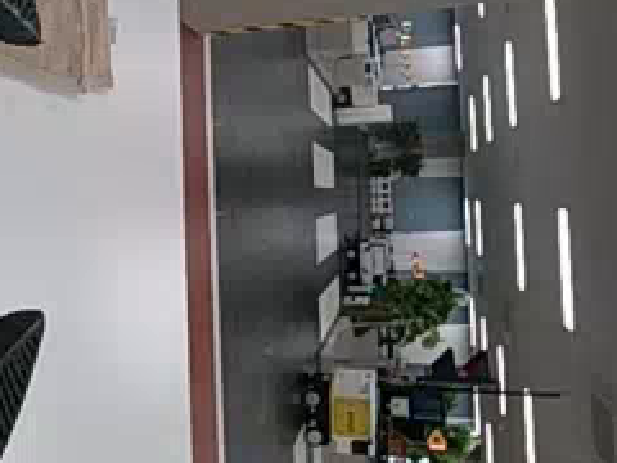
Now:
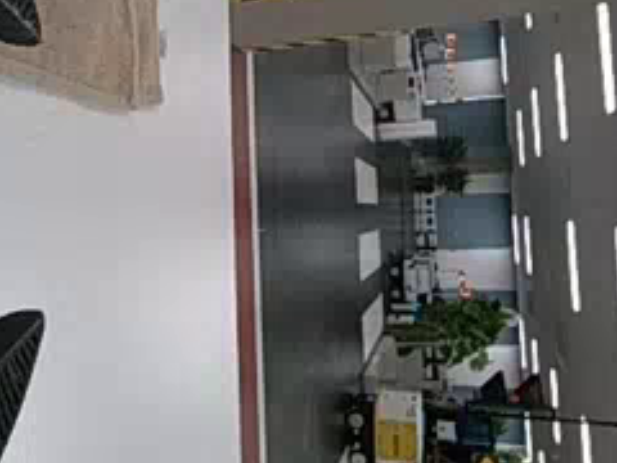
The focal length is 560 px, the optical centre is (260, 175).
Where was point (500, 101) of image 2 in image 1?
[453, 88]
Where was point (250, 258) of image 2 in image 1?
[208, 241]
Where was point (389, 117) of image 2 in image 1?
[346, 102]
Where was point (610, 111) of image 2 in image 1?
[555, 99]
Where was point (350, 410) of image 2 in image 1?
[307, 389]
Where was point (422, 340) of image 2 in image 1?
[377, 320]
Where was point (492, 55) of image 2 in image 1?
[446, 42]
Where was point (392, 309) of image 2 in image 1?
[348, 291]
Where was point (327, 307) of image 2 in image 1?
[286, 287]
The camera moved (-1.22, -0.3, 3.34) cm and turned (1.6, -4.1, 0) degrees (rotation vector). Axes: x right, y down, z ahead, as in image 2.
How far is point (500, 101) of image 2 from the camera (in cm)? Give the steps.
Match in image 1: (453, 88)
Lens distortion: small
Without the rotation = (453, 88) rotated by (-1.6, 4.1, 0) degrees = (498, 102)
Disparity in x = 498 − 500 = -2 px, too small to triangulate
Depth by eye ≈ 840.0 cm
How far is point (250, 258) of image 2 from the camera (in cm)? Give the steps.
Match in image 1: (208, 241)
Lens distortion: small
Without the rotation = (208, 241) rotated by (-1.6, 4.1, 0) degrees = (248, 257)
Disparity in x = 248 − 250 = -2 px, too small to triangulate
Depth by eye ≈ 306.6 cm
